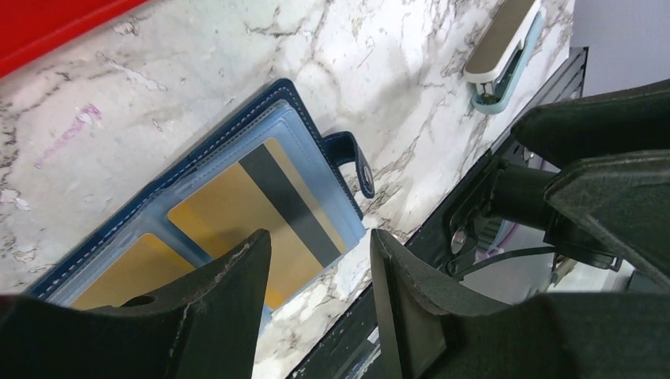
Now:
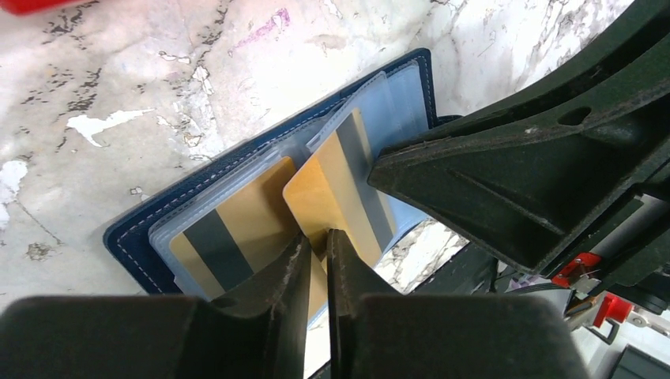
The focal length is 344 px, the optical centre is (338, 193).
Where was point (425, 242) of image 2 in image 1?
[355, 253]
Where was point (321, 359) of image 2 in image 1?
out of view
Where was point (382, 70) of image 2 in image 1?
[237, 121]
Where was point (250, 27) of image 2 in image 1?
[52, 134]
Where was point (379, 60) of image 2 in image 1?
[230, 111]
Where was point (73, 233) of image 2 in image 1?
out of view
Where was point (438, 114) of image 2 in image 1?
[324, 135]
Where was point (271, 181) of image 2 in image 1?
[131, 266]
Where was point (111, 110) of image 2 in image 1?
out of view
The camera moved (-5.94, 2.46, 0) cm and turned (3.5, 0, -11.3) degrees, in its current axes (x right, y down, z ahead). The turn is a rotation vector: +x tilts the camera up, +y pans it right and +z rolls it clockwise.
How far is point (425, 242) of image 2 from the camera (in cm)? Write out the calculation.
Same point in image 1: (355, 253)
Lens distortion: small
Corrected for the turn = (355, 253) rotated by (-3.5, 0, 11.3) degrees = (341, 277)
Parallax in x = 341 - 425 = -84 px
Pixels from centre = 341 - 338 = 3 px
Depth = (focal length * move right - pixels from centre * move ahead) / parallax = (344 * (-5.94) - 3 * 0) / (-84) = (-2043.36 - 0) / (-84) = -2043.36 / (-84) = 24.3 cm
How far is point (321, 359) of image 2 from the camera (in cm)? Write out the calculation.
Same point in image 1: out of view, so can't triangulate
Depth ≈ 21.0 cm
